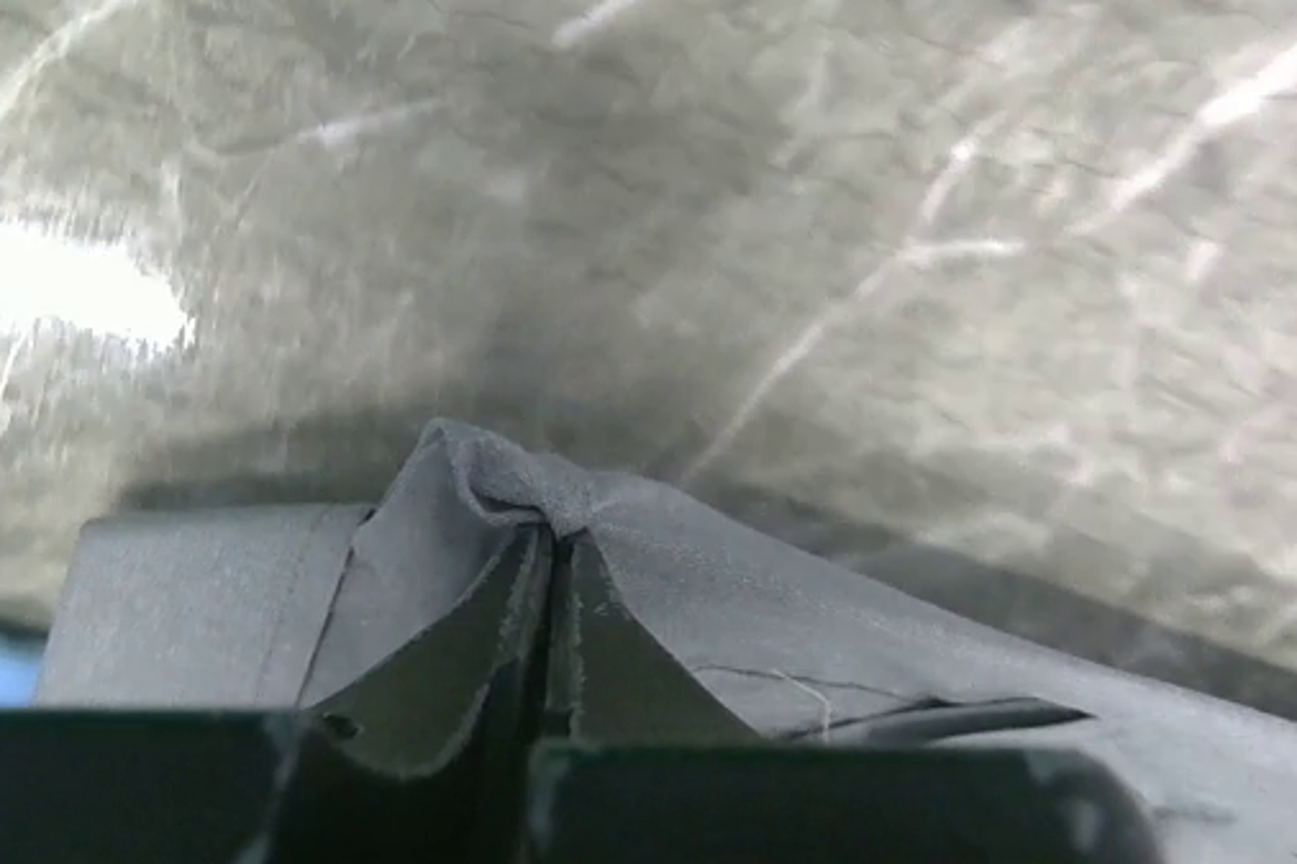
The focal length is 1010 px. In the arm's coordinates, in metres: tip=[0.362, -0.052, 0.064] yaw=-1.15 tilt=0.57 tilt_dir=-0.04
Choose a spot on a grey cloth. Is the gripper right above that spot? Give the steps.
Grey cloth: at (1288, 819)
Going straight down, the gripper lands at: (500, 429)
Gap right in the picture ≈ 0.220 m
Gap up in the picture ≈ -0.136 m
Picture right, in the arm's axes = (cos(yaw), sin(yaw)) = (cos(-1.15), sin(-1.15)) = (0.408, -0.913)
Picture up, in the arm's axes = (-sin(yaw), cos(yaw)) = (0.913, 0.408)
Move = gap right × picture right + gap up × picture up = 0.220 × (0.408, -0.913) + (-0.136) × (0.913, 0.408) = (-0.034, -0.256) m
Goal = tip + move = (0.362, -0.052) + (-0.034, -0.256) = (0.328, -0.308) m
Distance to move = √((-0.034)² + (-0.256)²) = 0.258 m
Lined up (within 0.02 m)? 0.258 ≥ 0.02, so no
